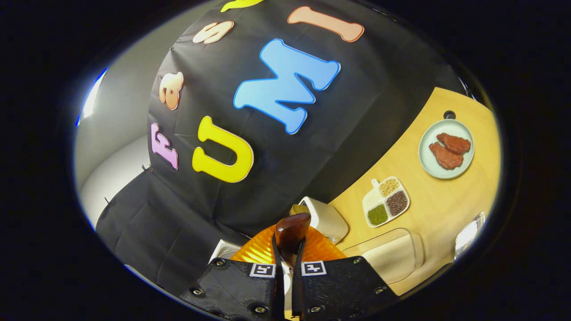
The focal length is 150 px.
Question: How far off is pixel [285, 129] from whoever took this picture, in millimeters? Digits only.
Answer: 526

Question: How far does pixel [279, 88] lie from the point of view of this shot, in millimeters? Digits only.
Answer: 448

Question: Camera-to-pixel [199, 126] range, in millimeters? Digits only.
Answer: 569

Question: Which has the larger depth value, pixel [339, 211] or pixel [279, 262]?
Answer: pixel [339, 211]

